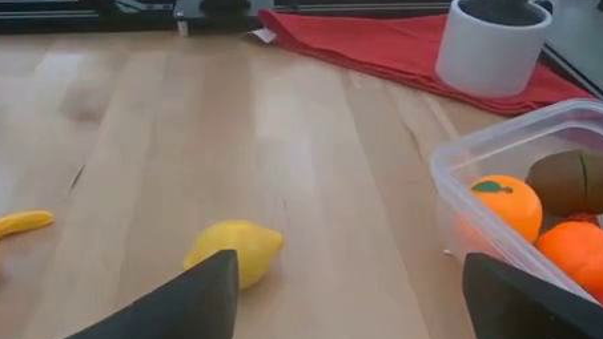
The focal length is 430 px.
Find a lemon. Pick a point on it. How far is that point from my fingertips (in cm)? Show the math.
Where the fingertips would meet: at (352, 282), depth ≈ 10.9 cm
Lemon: at (238, 234), depth ≈ 25.9 cm
Forward = object depth − fingertip depth = 25.9 − 10.9 = 15.0 cm
Right of the fingertips ≈ -5.3 cm
Down from the fingertips ≈ -0.3 cm
Distance = √(forward² + right² + down²) = √(15.0² + (-5.3)² + (-0.3)²) = 15.9 cm
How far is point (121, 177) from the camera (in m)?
0.350
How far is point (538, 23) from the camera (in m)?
0.429
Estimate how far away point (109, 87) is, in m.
0.451
